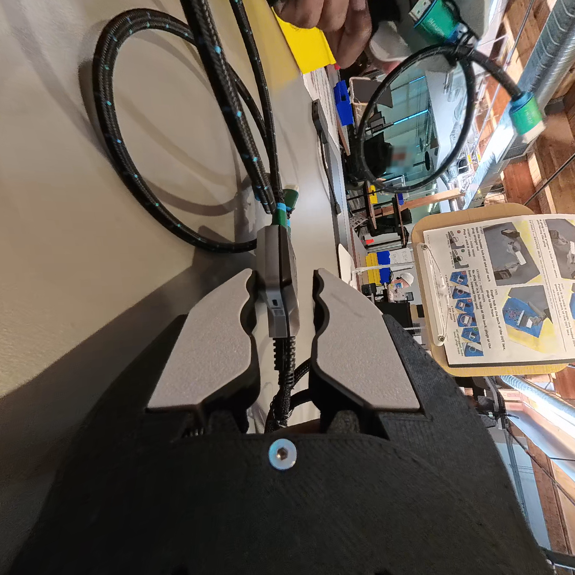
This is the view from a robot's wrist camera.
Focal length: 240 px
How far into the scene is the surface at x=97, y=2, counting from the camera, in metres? 0.111 metres
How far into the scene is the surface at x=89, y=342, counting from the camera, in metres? 0.089 metres
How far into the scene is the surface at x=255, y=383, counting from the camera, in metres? 0.078 metres
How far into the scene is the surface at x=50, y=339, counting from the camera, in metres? 0.080 metres
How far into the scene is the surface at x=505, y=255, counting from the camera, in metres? 0.481 metres
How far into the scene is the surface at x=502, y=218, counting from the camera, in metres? 0.491 metres
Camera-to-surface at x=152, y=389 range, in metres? 0.067 metres
